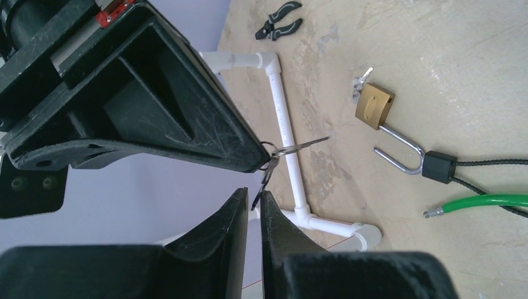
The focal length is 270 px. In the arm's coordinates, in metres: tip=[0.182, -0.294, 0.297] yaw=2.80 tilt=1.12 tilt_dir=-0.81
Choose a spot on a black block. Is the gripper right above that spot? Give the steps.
Black block: pixel (439, 166)
Going straight down, the gripper lands at: (499, 122)
Gap right in the image ≈ -0.034 m
Gap up in the image ≈ -0.062 m
Image right, in the arm's axes = (cos(yaw), sin(yaw)) = (cos(2.80), sin(2.80)) = (-0.942, 0.335)
Image up, in the arm's axes = (-sin(yaw), cos(yaw)) = (-0.335, -0.942)
Move = gap right × image right + gap up × image up = -0.034 × (-0.942, 0.335) + (-0.062) × (-0.335, -0.942) = (0.053, 0.047) m
Target = tip + move = (0.182, -0.294) + (0.053, 0.047) = (0.235, -0.247) m
Distance to move = √(0.053² + 0.047²) = 0.071 m
Lined up (within 0.02 m)? 0.071 ≥ 0.02, so no
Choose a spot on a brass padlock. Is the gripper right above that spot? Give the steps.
Brass padlock: pixel (374, 106)
Going straight down, the gripper lands at: (499, 122)
Gap right in the image ≈ -0.142 m
Gap up in the image ≈ -0.013 m (as if seen from straight overhead; perspective puts the point's pixel above the landing spot)
Image right, in the arm's axes = (cos(yaw), sin(yaw)) = (cos(2.80), sin(2.80)) = (-0.942, 0.335)
Image up, in the arm's axes = (-sin(yaw), cos(yaw)) = (-0.335, -0.942)
Move = gap right × image right + gap up × image up = -0.142 × (-0.942, 0.335) + (-0.013) × (-0.335, -0.942) = (0.138, -0.035) m
Target = tip + move = (0.182, -0.294) + (0.138, -0.035) = (0.320, -0.329) m
Distance to move = √(0.138² + (-0.035)²) = 0.142 m
Lined up (within 0.02 m)? 0.142 ≥ 0.02, so no
